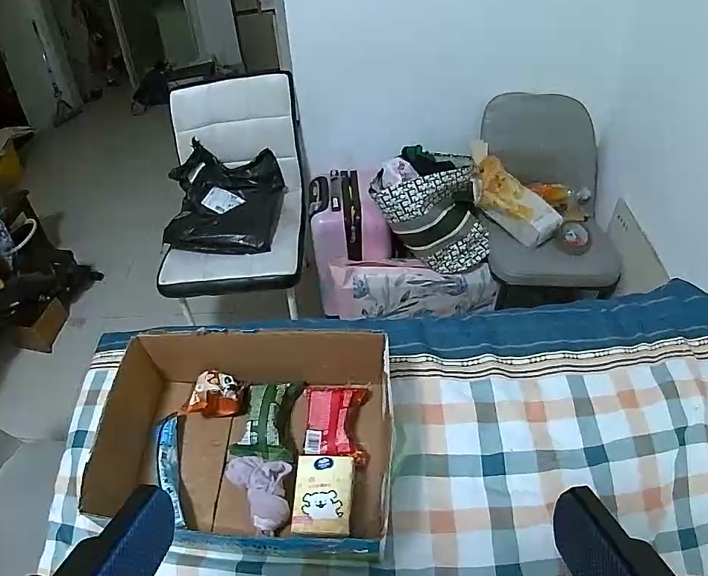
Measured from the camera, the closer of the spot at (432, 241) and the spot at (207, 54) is the spot at (432, 241).
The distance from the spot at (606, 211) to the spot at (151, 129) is 314 cm.
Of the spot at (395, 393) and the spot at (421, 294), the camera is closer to the spot at (395, 393).
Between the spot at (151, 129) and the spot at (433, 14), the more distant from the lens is the spot at (151, 129).
